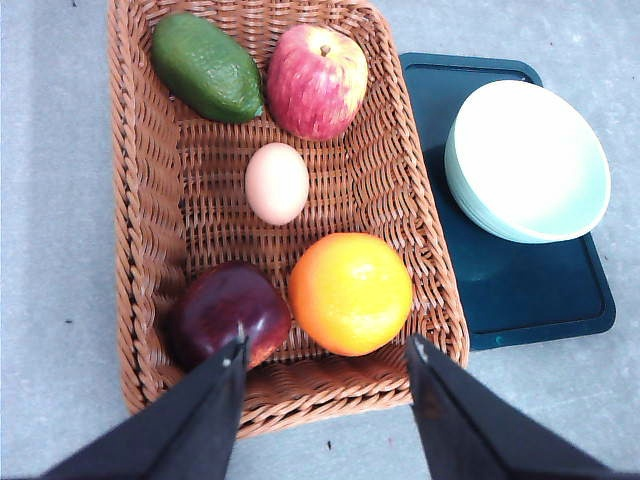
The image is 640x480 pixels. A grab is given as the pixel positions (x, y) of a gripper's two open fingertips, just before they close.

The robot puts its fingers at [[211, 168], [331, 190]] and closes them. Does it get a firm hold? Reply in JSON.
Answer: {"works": true}

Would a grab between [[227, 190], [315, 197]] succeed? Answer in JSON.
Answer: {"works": true}

